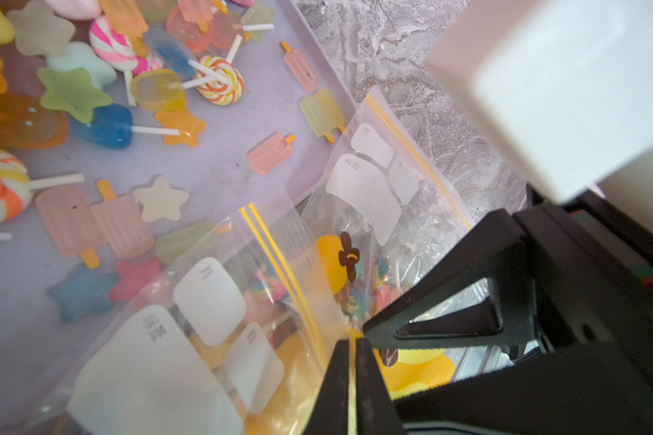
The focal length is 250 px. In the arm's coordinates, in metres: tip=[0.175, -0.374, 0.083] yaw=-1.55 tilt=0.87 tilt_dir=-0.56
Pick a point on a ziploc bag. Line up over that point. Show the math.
Ziploc bag: pixel (211, 358)
Going straight down, the gripper lands at: (292, 320)
Gap right in the image ≈ -0.046 m
Gap up in the image ≈ 0.000 m
Image right, in the arm's axes = (cos(yaw), sin(yaw)) = (cos(-1.55), sin(-1.55)) = (0.021, -1.000)
Image up, in the arm's axes = (-sin(yaw), cos(yaw)) = (1.000, 0.021)
Move = gap right × image right + gap up × image up = -0.046 × (0.021, -1.000) + 0.000 × (1.000, 0.021) = (-0.001, 0.046) m
Goal = tip + move = (0.175, -0.374) + (-0.001, 0.046) = (0.174, -0.328) m
Length of the move = √((-0.001)² + 0.046²) = 0.046 m
Lined up to begin with (within 0.02 m)? 0.046 ≥ 0.02, so no
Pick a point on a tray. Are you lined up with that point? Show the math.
Tray: pixel (223, 192)
Going straight down, the gripper lands at: (292, 320)
Gap right in the image ≈ -0.044 m
Gap up in the image ≈ 0.069 m
Image right, in the arm's axes = (cos(yaw), sin(yaw)) = (cos(-1.55), sin(-1.55)) = (0.021, -1.000)
Image up, in the arm's axes = (-sin(yaw), cos(yaw)) = (1.000, 0.021)
Move = gap right × image right + gap up × image up = -0.044 × (0.021, -1.000) + 0.069 × (1.000, 0.021) = (0.068, 0.045) m
Goal = tip + move = (0.175, -0.374) + (0.068, 0.045) = (0.243, -0.329) m
Length of the move = √(0.068² + 0.045²) = 0.082 m
Lined up (within 0.02 m)? 0.082 ≥ 0.02, so no
